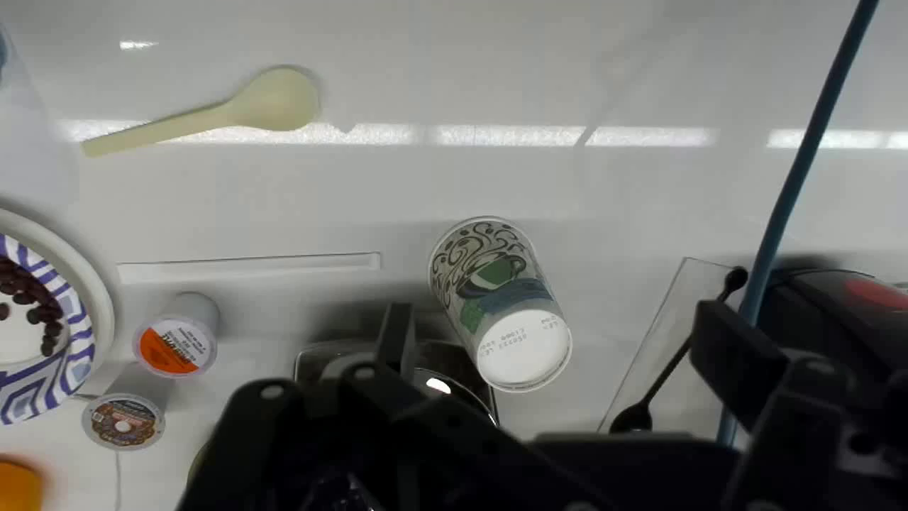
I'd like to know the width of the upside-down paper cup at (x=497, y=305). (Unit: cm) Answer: about 6.7 cm
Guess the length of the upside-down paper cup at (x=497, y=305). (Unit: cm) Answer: about 13.1 cm
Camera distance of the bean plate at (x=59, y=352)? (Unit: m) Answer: about 0.359 m
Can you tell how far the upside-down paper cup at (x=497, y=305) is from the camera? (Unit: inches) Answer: about 12.2 in
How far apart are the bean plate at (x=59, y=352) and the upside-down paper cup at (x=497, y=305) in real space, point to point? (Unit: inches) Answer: about 12.0 in
